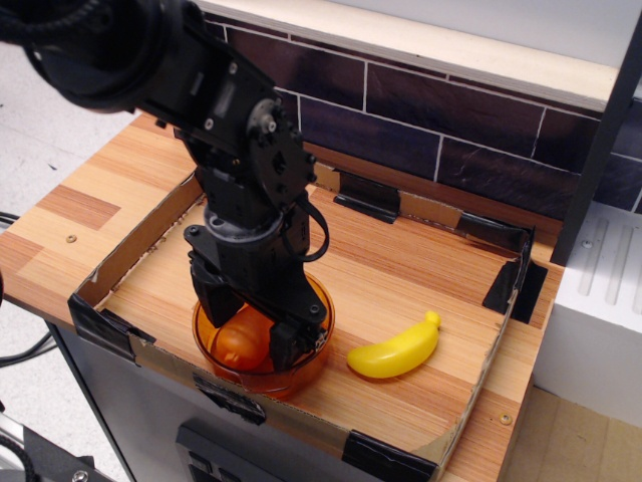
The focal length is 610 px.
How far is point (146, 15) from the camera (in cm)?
17.7
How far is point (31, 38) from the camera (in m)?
0.155
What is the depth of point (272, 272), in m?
0.327
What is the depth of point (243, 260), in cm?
30.9
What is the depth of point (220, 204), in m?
0.289
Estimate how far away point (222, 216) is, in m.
0.295
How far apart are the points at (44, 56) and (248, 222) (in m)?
0.124
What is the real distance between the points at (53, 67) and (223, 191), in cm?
10.6
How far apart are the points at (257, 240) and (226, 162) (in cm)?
4.0
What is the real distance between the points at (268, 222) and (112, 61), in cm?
13.4
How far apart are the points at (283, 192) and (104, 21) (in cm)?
12.6
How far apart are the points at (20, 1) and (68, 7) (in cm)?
1.3
